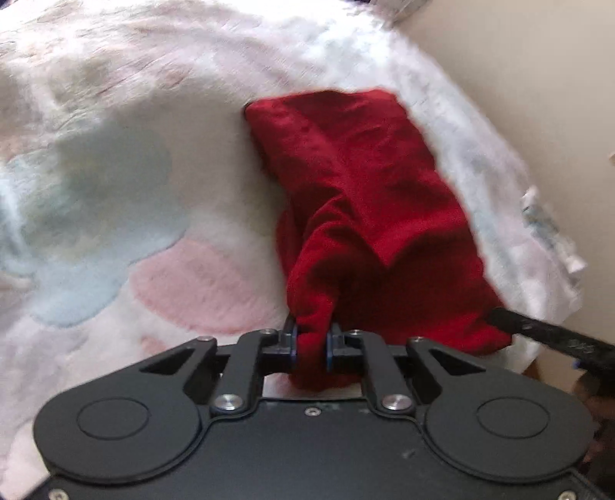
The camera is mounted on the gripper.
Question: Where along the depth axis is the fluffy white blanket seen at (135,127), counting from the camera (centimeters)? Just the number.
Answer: 15.9

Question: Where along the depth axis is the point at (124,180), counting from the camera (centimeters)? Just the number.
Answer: 14.4

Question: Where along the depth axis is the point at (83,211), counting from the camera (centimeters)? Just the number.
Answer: 12.3

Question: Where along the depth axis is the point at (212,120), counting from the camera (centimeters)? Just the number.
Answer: 19.0

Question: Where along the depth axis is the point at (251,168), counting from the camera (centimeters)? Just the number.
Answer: 19.1

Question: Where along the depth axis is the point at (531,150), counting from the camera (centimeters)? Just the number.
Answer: 111.9

